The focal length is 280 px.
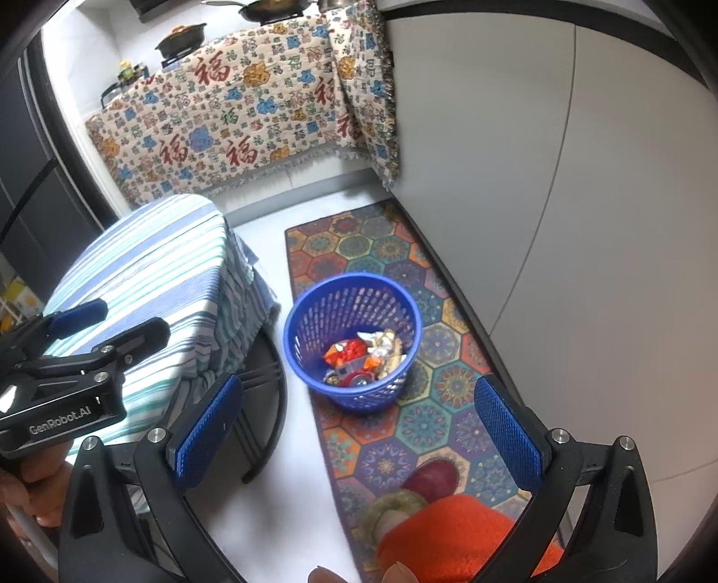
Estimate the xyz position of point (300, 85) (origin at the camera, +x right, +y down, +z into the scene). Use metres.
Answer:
(-0.194, -0.759, 0.763)

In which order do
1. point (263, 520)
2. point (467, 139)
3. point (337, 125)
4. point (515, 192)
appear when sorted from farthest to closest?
point (337, 125) > point (263, 520) > point (467, 139) > point (515, 192)

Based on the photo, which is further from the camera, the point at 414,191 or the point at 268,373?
the point at 414,191

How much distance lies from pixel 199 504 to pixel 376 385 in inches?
24.90

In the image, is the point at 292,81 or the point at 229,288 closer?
the point at 229,288

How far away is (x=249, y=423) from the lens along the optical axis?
64.8 cm

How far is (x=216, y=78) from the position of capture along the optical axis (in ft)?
2.076

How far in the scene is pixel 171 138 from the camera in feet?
2.417

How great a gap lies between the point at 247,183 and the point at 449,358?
102.6cm

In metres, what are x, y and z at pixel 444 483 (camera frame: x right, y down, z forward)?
(0.192, 0.394, 0.472)

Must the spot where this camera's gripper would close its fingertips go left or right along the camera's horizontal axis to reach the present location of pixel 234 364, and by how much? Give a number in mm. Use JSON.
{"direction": "left", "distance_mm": 224}

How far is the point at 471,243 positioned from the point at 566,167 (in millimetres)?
347

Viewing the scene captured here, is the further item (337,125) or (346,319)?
(337,125)

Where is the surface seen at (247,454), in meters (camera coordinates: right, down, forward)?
(-0.278, 0.406, 0.601)

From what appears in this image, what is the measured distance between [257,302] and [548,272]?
626 mm

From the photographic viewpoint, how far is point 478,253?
1.892ft

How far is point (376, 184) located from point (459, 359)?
3.029 feet

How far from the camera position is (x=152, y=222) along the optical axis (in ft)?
1.718

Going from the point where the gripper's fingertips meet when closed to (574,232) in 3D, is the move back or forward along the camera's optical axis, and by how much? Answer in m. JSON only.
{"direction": "forward", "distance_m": 0.147}

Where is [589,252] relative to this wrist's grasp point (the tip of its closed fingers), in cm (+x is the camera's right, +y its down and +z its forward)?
(30.1, -9.5, 12.8)

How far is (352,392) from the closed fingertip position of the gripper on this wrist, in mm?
361

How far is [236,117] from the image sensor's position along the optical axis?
78.3 cm

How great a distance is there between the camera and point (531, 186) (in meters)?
0.324

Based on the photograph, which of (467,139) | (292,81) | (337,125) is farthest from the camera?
(337,125)

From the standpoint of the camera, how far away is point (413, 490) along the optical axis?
0.455 meters

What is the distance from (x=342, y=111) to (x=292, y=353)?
85.2 cm

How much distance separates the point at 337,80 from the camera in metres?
0.746
